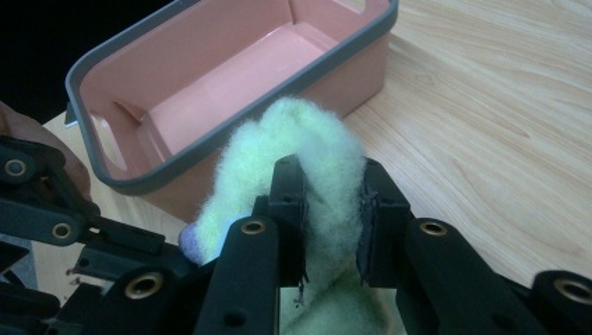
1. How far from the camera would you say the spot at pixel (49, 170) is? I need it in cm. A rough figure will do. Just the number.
9
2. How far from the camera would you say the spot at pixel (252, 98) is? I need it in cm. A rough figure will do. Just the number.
33
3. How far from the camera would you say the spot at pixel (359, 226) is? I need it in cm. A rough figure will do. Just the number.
9
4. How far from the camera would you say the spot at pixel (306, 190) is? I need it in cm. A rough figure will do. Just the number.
9
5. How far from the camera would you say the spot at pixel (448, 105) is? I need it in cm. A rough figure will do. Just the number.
28
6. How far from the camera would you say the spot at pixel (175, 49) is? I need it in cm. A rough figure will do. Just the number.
33
